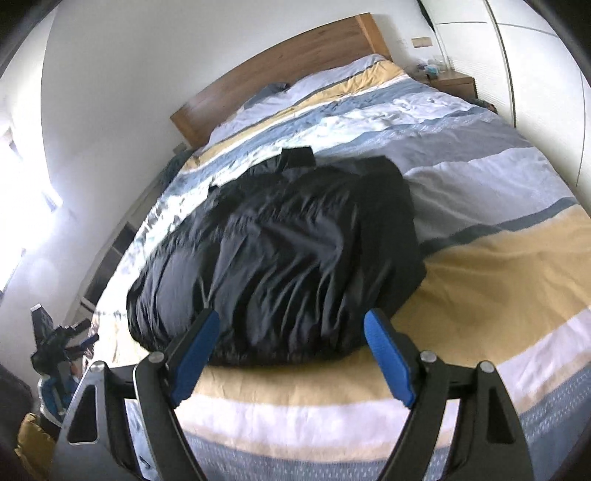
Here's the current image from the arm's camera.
**Question:** I want to know how far the spot at (237, 76) is from the camera. Reply in plain English.
**Answer:** The spot at (237, 76) appears at a camera distance of 137.0 cm.

**Question:** Judge whether the spot at (110, 152) lies more than 100 cm away from the camera. True or false?
**Answer:** True

**Question:** For this image, determine the depth of the spot at (448, 321). Reply in plain English.
**Answer:** From where the picture was taken, the spot at (448, 321) is about 21.7 cm away.

**Question:** What's the distance from my viewpoint to the spot at (265, 57)? Reply in plain English.
**Answer:** The distance from the camera to the spot at (265, 57) comes out to 124.9 cm.

**Question:** Tell me the distance from the viewpoint to the spot at (372, 436). Reply in plain English.
**Answer:** The distance from the camera to the spot at (372, 436) comes out to 17.6 cm.

**Question:** Tell me how far it is between the spot at (410, 312) and the spot at (412, 349). Reply in plain English.
**Answer:** The real-world distance between the spot at (410, 312) and the spot at (412, 349) is approximately 20.6 cm.

**Question:** please estimate depth for the spot at (410, 312)
Reply in plain English.
**Answer:** The scene depth at the spot at (410, 312) is 25.1 cm.

